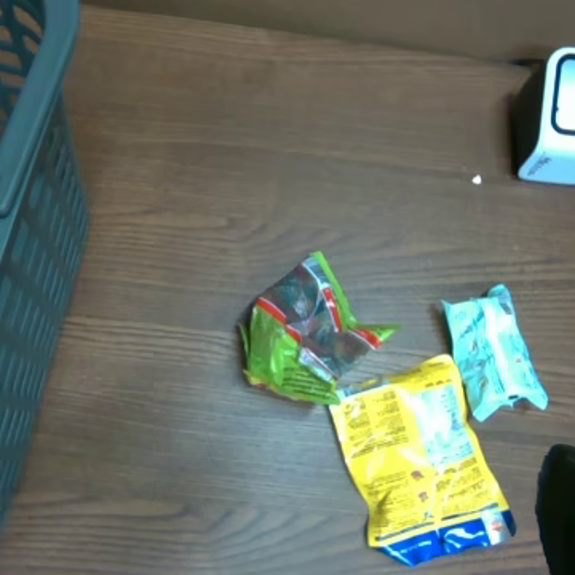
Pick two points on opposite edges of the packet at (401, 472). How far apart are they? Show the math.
Real size ≈ 12.5 cm
Edge pixels: (357, 488), (478, 446)
Apparent size = sqrt((478 - 357)^2 + (488 - 446)^2) = 128 px
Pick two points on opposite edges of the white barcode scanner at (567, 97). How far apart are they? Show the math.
Real size ≈ 13.9 cm
Edge pixels: (559, 182), (573, 49)
Apparent size = sqrt((573 - 559)^2 + (182 - 49)^2) = 134 px
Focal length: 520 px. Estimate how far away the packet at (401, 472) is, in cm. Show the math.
Depth = focal length * real size / apparent size = 520 * 12.5 / 128 = 50.8 cm
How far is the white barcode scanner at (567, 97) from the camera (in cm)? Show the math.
Depth = focal length * real size / apparent size = 520 * 13.9 / 134 = 53.9 cm
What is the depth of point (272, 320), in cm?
47.1
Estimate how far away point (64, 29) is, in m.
0.276
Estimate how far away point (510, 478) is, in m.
0.502
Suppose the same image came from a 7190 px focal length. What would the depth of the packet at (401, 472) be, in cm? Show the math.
Depth = focal length * real size / apparent size = 7190 * 12.5 / 128 = 702.1 cm
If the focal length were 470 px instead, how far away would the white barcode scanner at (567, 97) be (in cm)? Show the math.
Depth = focal length * real size / apparent size = 470 * 13.9 / 134 = 48.8 cm
